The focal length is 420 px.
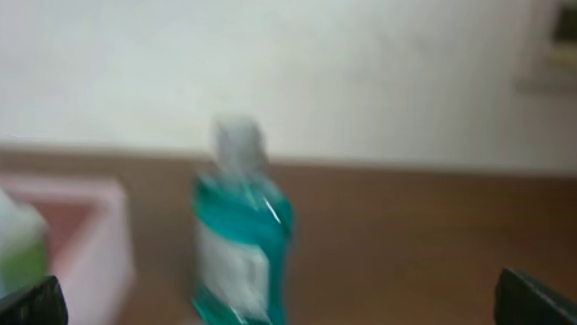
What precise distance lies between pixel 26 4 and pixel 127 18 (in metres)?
0.143

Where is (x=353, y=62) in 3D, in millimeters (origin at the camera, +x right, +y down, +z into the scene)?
(90, -141, 586)

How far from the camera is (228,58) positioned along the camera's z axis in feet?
1.907

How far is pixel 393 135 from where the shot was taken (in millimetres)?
633

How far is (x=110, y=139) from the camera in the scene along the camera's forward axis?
2.078 feet

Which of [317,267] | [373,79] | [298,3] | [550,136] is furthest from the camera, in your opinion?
[550,136]

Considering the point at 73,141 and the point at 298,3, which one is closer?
the point at 298,3

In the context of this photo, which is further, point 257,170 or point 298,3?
point 298,3

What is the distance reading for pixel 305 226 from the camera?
1.603 feet

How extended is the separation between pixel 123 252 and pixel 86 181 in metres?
0.235

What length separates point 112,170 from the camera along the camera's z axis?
1.929 feet

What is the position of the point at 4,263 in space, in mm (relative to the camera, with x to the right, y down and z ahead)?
(-183, 65, 259)

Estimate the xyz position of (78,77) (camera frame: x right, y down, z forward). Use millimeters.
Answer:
(-310, -125, 591)

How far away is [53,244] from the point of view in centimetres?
37.4

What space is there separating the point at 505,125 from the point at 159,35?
1.703ft

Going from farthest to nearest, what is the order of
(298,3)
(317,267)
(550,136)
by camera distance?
(550,136) → (298,3) → (317,267)

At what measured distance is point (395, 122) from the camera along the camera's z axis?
62.4 cm

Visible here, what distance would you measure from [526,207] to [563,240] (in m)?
0.073

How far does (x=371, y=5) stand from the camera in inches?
21.80

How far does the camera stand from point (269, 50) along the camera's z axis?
577 millimetres

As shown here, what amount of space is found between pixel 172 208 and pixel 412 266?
0.281 metres

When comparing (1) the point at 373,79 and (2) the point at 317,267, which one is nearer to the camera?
(2) the point at 317,267

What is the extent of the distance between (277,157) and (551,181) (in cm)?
41.5
